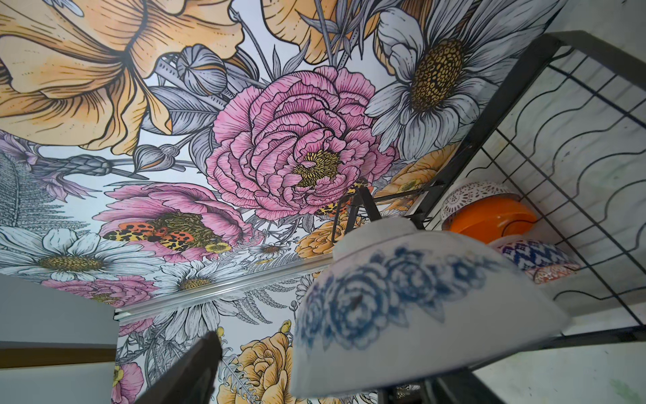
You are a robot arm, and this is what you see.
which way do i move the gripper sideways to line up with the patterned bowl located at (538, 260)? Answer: right
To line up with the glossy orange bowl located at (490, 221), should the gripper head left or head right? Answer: right
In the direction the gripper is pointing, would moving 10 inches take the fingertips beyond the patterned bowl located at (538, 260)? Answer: Yes.
